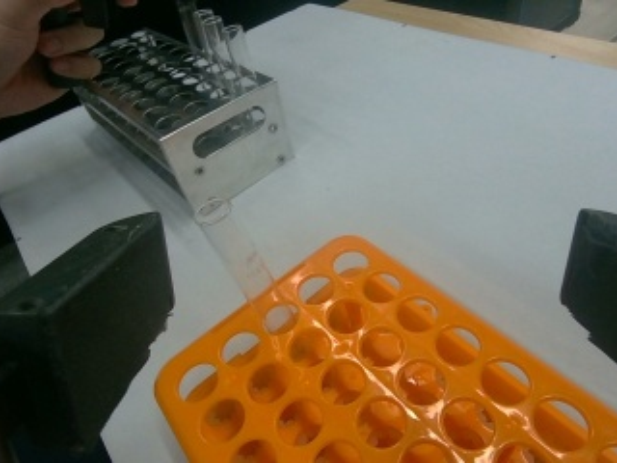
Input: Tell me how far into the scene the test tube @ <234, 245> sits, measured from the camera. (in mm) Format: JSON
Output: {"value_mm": 157}
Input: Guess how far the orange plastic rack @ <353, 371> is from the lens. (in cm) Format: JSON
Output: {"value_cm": 17.4}
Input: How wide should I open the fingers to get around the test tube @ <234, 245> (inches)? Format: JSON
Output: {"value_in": 0.5}
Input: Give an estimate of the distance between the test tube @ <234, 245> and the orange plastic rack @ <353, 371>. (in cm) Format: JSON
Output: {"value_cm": 7.2}
